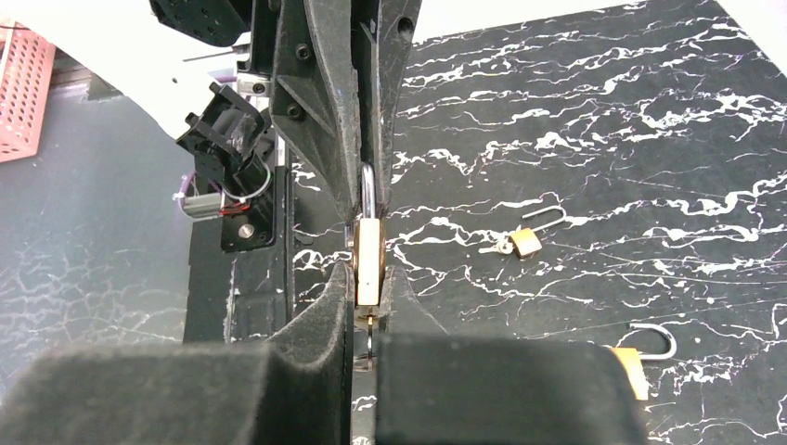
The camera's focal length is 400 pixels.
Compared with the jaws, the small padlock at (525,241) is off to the right.
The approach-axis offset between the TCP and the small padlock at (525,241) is 0.197 metres.
